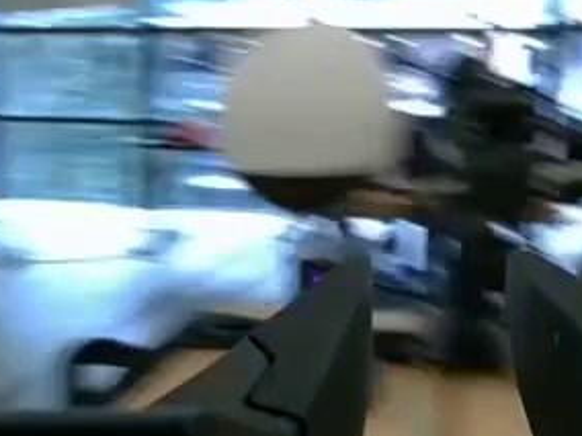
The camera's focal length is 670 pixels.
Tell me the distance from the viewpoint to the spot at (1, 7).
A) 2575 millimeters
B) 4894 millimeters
B
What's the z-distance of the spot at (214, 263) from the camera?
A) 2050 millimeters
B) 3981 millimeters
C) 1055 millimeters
B
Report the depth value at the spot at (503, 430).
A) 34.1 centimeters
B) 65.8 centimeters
B
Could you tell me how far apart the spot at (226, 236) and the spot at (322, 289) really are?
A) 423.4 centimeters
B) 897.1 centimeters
A
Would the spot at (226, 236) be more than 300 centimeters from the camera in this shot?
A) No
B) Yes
B
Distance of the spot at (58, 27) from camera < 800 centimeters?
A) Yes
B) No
A
